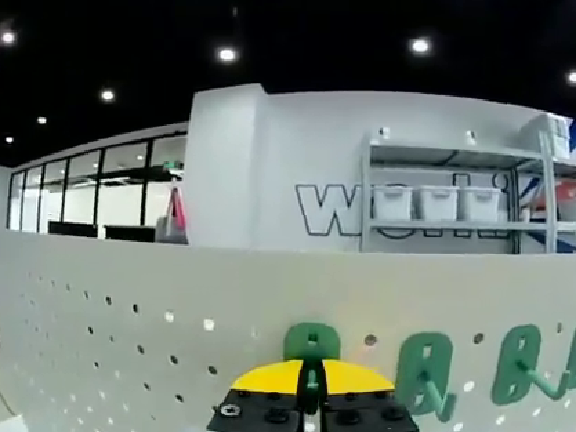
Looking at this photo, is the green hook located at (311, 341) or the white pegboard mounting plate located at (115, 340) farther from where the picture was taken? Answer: The white pegboard mounting plate.
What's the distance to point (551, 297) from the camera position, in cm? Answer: 9.4 centimeters.
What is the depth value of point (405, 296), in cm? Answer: 11.3 centimeters.
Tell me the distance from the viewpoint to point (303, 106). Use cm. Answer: 271.3 centimeters.
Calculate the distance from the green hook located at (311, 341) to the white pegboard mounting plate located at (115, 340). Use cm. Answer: 12.7 centimeters.
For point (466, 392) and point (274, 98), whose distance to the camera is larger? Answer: Point (274, 98).
